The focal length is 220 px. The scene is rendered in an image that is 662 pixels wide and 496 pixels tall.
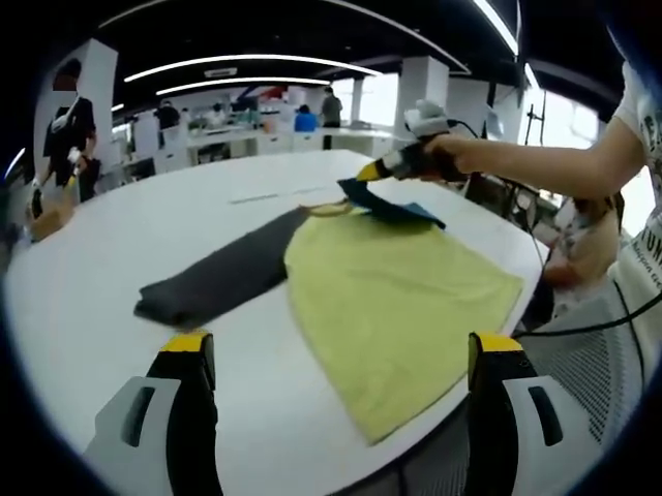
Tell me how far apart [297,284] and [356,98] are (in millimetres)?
6251

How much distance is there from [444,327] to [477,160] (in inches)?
9.30

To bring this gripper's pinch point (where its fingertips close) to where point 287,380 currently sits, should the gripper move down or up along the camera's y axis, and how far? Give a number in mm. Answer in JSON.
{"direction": "down", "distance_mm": 78}

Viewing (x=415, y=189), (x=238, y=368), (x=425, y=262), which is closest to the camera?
(x=238, y=368)

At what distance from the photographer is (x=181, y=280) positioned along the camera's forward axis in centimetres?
26.2

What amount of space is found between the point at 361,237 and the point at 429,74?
4467 millimetres

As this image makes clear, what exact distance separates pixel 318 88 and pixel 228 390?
673.4cm

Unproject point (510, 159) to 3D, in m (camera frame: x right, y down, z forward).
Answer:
(0.244, -0.121, 0.226)

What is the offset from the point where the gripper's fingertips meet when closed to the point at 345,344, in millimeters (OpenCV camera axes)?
(9, 55, 89)

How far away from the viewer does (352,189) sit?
0.40 m

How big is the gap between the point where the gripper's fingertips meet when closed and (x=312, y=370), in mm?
98

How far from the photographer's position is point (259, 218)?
442 millimetres

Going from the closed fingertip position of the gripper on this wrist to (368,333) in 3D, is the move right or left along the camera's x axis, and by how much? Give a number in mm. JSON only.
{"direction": "right", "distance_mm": 34}

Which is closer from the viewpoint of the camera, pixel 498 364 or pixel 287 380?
pixel 498 364

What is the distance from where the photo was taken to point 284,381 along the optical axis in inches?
6.79

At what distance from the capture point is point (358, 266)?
329 millimetres

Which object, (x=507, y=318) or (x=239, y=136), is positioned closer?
(x=507, y=318)

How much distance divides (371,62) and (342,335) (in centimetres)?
586.0

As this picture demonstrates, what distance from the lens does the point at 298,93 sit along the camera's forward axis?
4933 millimetres

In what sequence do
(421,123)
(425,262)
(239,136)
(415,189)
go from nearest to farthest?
(421,123) → (425,262) → (415,189) → (239,136)

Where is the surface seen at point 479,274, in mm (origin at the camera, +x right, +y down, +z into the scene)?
(246, 53, 329)

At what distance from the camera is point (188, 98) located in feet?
12.07

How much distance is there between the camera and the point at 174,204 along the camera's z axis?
0.49m

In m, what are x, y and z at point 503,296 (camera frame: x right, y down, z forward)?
(0.268, 0.085, 0.281)

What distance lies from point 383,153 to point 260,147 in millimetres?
1812

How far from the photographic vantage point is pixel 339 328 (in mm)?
231
